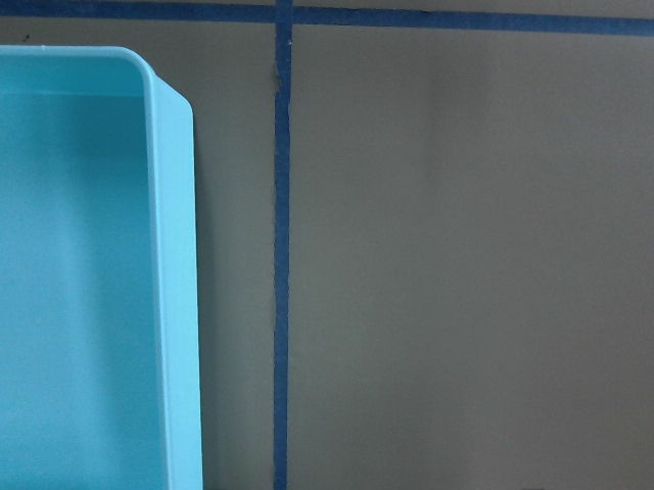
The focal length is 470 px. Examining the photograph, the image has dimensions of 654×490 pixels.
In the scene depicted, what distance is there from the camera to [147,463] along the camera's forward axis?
353mm

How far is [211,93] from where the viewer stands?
30.7 centimetres

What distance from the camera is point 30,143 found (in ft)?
1.006

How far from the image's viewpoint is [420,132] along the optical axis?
0.315 metres

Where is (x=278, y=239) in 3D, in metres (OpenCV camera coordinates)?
(-0.034, -0.003, 0.326)

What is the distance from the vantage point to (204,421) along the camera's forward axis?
1.149ft

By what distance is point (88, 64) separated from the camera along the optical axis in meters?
0.219

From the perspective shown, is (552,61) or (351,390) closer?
(552,61)

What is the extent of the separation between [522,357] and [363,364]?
0.117 m

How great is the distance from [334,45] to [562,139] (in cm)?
16.4

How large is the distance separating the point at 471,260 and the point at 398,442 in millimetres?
149

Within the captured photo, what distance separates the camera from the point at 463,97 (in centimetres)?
31.1

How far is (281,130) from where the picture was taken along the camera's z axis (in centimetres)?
31.2

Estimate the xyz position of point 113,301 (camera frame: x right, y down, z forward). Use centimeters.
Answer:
(-14.8, 4.0, 32.7)

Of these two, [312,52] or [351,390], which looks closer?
[312,52]

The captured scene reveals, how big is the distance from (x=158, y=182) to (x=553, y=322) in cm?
28.5

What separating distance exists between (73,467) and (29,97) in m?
0.266

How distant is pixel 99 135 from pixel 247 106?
3.85 inches

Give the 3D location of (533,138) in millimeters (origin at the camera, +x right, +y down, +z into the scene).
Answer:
(138, -71, 317)

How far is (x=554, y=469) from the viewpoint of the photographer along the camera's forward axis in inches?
14.36

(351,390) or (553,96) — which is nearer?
(553,96)
